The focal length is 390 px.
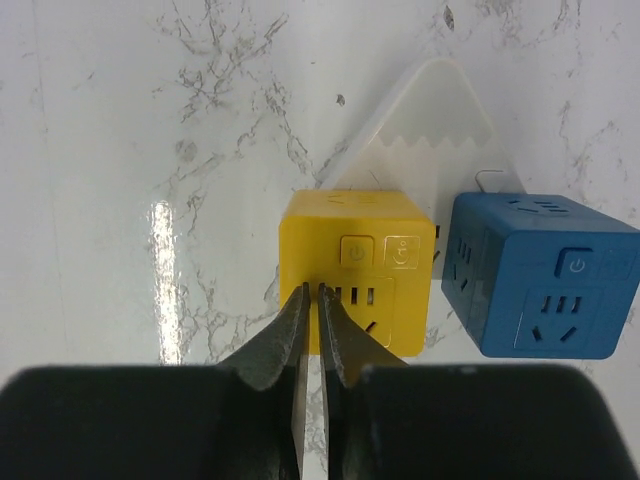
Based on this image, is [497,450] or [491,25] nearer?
[497,450]

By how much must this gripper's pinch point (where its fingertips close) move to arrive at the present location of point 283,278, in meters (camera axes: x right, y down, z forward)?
(-0.011, -0.006, 0.002)

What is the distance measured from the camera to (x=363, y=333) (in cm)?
9.8

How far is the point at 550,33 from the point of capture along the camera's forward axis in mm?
235

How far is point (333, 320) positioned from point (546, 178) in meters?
0.206

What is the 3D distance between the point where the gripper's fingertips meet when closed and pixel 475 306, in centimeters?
7.6

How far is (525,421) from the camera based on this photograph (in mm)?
31

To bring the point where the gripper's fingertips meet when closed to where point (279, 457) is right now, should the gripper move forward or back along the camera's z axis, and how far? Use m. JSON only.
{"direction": "back", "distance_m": 0.082}

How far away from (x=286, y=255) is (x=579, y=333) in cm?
12.7

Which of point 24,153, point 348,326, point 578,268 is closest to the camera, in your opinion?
point 348,326

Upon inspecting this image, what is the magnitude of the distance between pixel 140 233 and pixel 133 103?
7.6cm

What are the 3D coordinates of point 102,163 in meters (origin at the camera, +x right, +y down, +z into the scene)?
(-0.128, -0.046, 0.230)

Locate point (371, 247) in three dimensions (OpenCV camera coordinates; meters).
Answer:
(0.020, 0.002, 0.146)

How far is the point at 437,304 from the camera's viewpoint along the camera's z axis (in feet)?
0.824

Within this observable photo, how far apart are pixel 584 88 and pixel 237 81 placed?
0.698 ft

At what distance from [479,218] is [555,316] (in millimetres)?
51

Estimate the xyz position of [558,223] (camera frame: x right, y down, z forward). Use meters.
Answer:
(0.097, -0.007, 0.156)

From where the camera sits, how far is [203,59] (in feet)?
0.740

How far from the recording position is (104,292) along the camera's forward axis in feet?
0.785

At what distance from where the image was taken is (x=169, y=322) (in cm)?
24.4

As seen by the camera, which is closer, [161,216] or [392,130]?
[392,130]

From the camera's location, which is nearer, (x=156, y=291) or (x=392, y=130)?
(x=392, y=130)

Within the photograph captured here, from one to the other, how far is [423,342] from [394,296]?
0.023m

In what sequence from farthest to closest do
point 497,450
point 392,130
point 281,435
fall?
point 392,130 > point 281,435 > point 497,450

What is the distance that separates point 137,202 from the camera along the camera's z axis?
0.766 feet

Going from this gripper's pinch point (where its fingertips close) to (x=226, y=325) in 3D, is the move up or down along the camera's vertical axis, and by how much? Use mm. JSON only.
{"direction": "down", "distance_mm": 33}

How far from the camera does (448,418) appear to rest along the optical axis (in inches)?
1.25
